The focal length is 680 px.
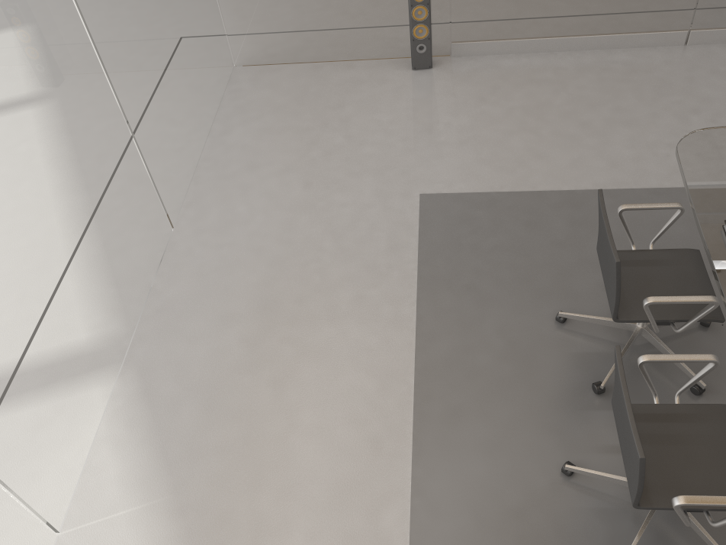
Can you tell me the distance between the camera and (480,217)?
3.96m

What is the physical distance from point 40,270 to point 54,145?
1.81 feet

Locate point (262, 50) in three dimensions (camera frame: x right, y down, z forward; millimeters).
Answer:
(-784, -1732, 5277)

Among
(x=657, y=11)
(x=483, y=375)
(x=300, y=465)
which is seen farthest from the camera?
(x=657, y=11)

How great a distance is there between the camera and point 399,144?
4.51m

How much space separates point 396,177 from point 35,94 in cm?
218

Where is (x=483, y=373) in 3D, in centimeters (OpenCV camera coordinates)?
(58, 49, 325)

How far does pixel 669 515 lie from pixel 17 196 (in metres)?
2.89

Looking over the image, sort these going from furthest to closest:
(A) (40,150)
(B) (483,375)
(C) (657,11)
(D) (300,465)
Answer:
(C) (657,11) → (B) (483,375) → (D) (300,465) → (A) (40,150)

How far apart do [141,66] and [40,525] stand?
2.39m

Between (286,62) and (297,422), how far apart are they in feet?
10.5

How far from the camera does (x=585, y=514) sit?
276 cm

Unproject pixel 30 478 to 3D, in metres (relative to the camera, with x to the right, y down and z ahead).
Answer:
(-1.34, 0.83, 2.74)

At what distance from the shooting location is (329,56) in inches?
207

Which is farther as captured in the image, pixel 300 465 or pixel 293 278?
pixel 293 278

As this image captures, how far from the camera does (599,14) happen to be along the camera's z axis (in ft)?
15.9

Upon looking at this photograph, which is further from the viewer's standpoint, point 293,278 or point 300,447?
point 293,278

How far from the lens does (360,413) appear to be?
318 centimetres

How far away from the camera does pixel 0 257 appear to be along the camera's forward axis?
256 cm

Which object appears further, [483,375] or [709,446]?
[483,375]

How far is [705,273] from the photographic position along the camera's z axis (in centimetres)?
300

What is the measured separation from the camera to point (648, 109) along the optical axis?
14.7 ft

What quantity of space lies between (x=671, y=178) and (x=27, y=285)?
3.50 m
